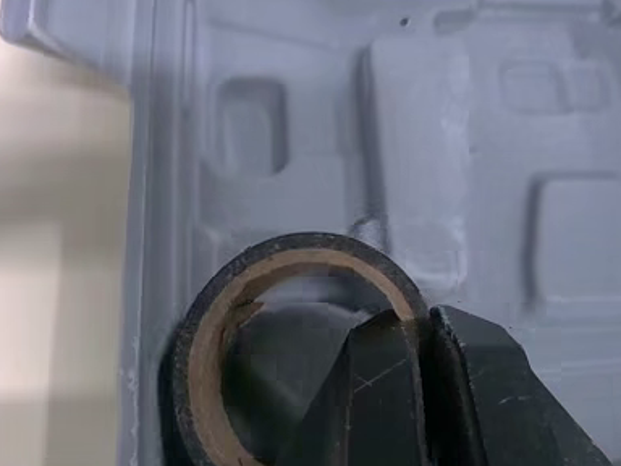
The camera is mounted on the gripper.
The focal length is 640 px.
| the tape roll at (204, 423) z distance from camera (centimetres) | 9.6 |
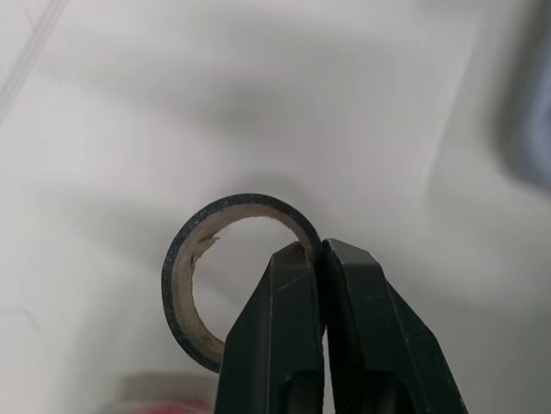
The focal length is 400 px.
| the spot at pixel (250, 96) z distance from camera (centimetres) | 15.0 |
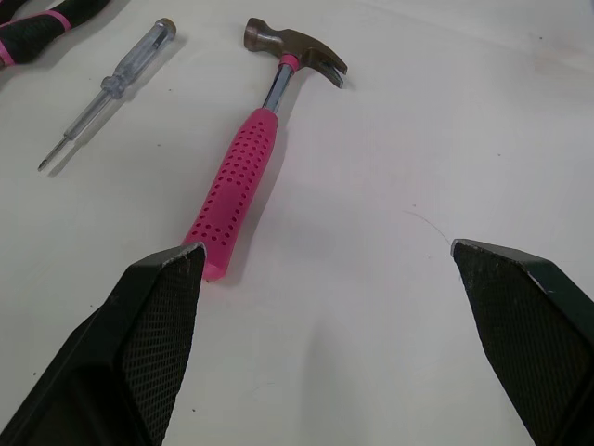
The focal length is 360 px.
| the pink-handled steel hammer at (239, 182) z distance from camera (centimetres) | 18.5 |
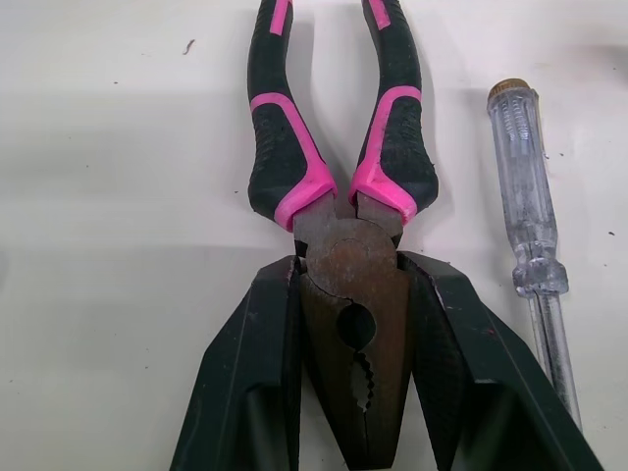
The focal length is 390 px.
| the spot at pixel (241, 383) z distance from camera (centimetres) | 5.9 |
